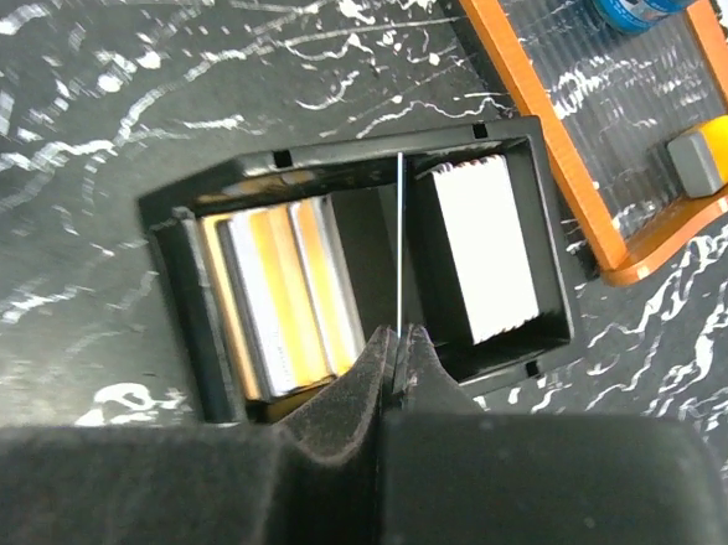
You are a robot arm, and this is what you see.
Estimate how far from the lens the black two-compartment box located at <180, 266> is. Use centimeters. 24.9 centimeters.
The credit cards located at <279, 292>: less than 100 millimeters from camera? No.
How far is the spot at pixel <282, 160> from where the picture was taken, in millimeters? 209 millimeters.
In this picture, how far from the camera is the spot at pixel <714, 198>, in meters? 0.327 meters.
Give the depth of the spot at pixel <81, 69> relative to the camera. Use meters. 0.265 meters.
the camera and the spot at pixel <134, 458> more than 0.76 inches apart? Yes.
